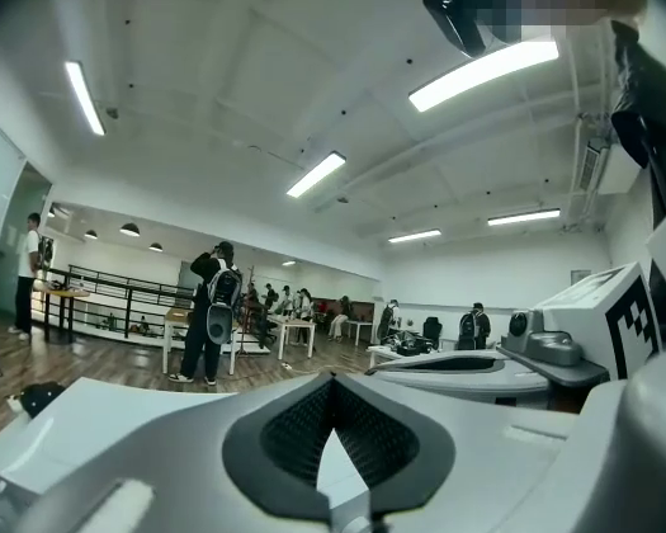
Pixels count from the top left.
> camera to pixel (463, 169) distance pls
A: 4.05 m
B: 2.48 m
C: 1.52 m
B
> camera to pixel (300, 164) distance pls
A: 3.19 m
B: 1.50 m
A
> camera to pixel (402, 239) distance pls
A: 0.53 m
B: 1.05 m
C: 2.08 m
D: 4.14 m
D
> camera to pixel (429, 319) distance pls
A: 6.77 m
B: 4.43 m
B
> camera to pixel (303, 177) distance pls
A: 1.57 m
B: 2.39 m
B
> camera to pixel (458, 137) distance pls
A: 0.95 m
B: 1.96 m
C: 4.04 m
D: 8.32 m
B
